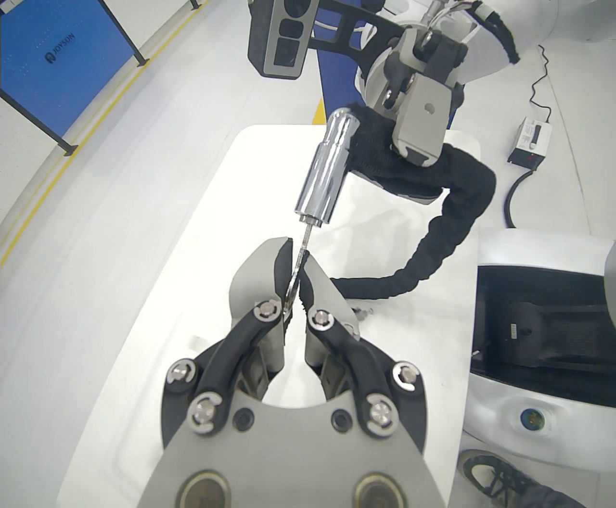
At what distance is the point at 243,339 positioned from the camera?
0.08 meters

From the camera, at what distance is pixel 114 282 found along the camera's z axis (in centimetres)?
135.1

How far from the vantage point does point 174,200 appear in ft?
4.89

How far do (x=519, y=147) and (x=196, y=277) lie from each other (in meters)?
1.45

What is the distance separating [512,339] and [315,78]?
192.2cm

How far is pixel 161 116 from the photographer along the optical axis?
76.26 inches

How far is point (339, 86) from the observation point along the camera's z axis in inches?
27.30

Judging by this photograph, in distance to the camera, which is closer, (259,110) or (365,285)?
(365,285)

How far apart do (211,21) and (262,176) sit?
3428 mm

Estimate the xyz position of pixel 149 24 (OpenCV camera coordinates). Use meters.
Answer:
(-1.750, -2.820, 2.503)

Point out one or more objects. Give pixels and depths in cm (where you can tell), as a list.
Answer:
- chrome lock (327, 168): 9.3 cm
- keyhole (312, 223)
- key (303, 247)

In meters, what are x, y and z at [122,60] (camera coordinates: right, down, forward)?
(-1.920, -2.207, 2.360)

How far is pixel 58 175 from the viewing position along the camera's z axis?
79.19 inches

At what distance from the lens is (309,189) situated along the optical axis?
0.322ft

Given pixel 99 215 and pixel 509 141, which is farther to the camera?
pixel 99 215

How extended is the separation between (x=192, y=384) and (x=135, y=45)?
12.780 ft

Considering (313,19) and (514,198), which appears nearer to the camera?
(313,19)

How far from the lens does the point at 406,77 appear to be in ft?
0.38
